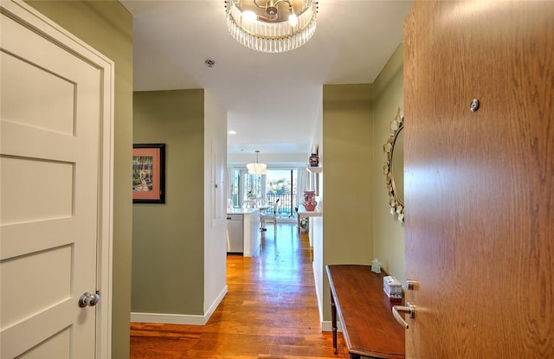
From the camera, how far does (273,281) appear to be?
3.94m

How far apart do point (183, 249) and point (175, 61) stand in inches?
69.9

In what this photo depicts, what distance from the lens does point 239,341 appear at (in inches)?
95.5

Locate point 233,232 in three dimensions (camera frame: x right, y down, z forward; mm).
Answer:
(-905, 1093, 5547)

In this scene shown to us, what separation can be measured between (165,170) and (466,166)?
2666 millimetres

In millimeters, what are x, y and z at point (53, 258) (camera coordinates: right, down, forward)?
(-878, 309, 1051)

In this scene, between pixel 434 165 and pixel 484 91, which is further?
pixel 434 165

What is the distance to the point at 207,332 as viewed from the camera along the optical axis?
2.58 metres

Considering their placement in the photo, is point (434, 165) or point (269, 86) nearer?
point (434, 165)

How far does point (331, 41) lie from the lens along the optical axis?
71.5 inches

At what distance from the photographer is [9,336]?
892mm

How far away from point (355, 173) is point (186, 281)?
203 cm

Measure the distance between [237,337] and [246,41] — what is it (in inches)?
96.7

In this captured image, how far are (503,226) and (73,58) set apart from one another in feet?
5.15

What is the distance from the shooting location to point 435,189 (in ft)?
2.73

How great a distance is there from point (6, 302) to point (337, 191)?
7.54 feet

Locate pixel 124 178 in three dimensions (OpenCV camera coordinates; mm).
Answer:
(-838, -5, 1470)

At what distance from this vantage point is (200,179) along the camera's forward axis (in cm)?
275

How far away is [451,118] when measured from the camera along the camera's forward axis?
744 mm

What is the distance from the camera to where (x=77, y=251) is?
115cm

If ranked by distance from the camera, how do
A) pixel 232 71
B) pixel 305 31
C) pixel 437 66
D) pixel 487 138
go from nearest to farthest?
pixel 487 138, pixel 437 66, pixel 305 31, pixel 232 71

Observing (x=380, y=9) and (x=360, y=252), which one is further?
(x=360, y=252)

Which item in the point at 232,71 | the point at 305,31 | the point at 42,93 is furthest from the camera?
the point at 232,71
